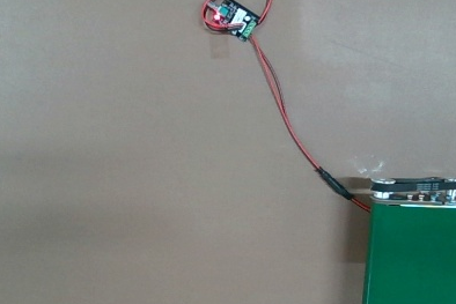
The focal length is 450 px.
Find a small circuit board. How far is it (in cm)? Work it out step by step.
Position in the image: (232, 12)
Edges: (219, 8), (252, 29)
Apparent size = sqrt((252 - 219)**2 + (29 - 8)**2) = 39 px
True size ~ 4.8 cm
Distance = focal length * true size / apparent size = 450 * 4.8 / 39 = 55.4 cm
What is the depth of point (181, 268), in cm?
60.3
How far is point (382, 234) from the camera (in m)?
0.532
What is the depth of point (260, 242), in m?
0.600
